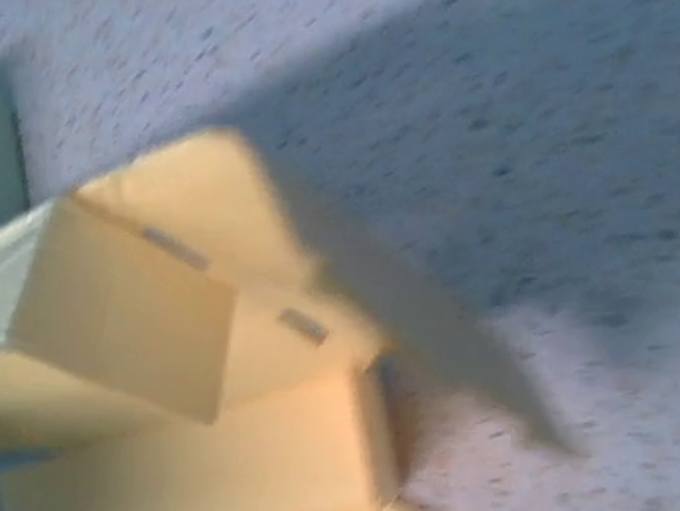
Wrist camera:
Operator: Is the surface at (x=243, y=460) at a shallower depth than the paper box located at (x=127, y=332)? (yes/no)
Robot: No
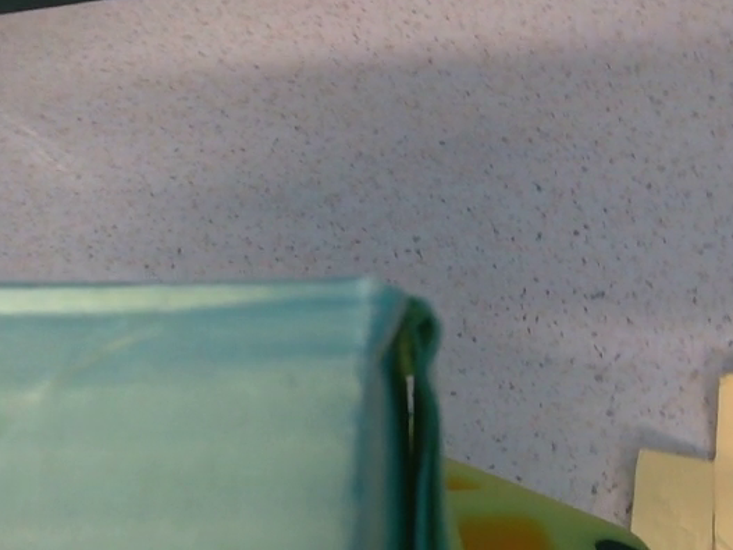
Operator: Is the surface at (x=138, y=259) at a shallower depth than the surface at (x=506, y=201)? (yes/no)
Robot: No
